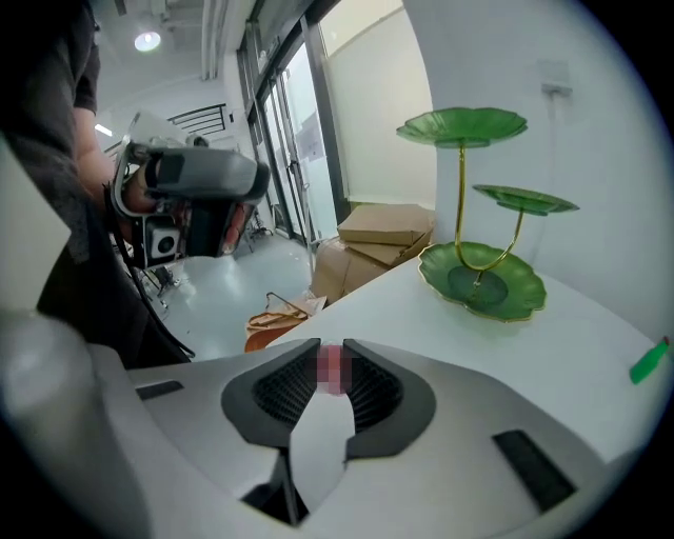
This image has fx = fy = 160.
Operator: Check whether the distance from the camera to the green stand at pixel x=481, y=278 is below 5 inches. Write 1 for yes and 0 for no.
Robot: 0
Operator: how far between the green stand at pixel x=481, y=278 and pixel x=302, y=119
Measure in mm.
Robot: 1965 millimetres
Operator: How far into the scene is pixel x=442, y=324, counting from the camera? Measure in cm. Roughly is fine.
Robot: 22 centimetres
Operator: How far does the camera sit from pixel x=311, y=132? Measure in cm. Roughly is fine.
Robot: 131 centimetres
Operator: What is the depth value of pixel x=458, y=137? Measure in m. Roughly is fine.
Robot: 0.12 metres
